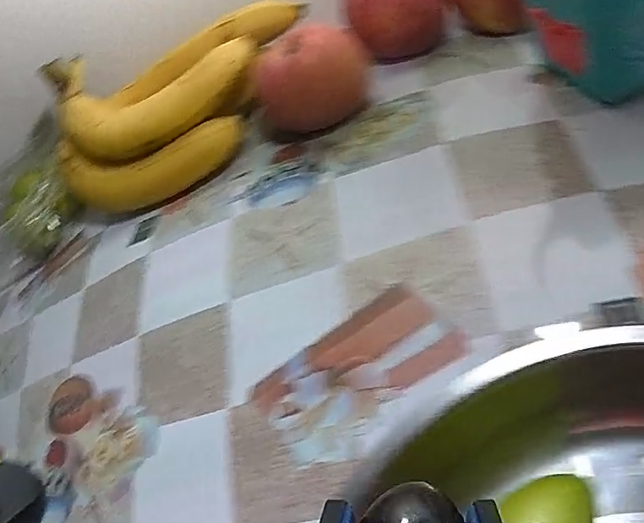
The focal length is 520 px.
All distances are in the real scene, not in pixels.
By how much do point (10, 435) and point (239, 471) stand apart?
0.227 metres

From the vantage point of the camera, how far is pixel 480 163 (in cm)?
26.6

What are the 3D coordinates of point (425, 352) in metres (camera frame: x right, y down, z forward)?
(0.045, 0.039, 0.218)

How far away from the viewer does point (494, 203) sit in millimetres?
246

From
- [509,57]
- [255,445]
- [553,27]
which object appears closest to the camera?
[255,445]

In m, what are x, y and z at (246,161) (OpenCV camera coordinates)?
(-0.054, -0.071, 0.360)

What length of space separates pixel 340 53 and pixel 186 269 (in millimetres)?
161

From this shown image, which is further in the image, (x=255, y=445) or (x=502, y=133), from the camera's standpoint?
(x=502, y=133)

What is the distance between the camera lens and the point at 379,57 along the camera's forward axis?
1.172 feet

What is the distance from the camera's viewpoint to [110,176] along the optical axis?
37.3 centimetres

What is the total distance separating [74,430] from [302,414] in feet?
0.556

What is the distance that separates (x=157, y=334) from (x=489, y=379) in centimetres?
20.5

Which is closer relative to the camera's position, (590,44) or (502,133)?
(590,44)

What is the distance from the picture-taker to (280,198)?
0.315 meters

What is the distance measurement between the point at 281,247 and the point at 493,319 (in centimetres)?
12.8

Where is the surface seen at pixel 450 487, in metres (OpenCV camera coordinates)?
(0.046, 0.081, 0.171)

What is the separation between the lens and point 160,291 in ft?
1.046

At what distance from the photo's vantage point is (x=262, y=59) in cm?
32.5

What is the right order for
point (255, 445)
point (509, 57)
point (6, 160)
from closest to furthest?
point (255, 445)
point (509, 57)
point (6, 160)

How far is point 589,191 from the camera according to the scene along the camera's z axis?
0.228 metres

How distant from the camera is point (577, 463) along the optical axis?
0.163 metres

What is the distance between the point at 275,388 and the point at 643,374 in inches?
6.43

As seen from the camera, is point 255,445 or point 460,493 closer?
point 460,493
